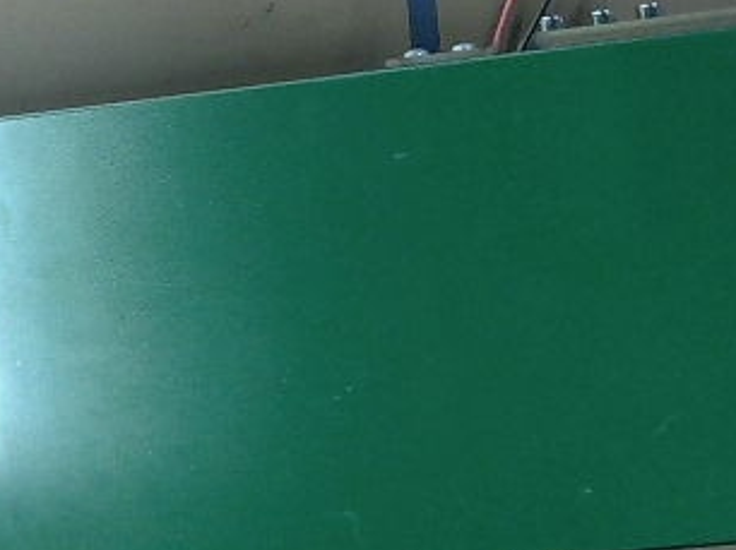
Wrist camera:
range the surface at 431,301 to the surface at 253,428:
67mm.
the surface at 253,428 range from camera:
342mm.
measured depth of the surface at 313,498:
342mm.
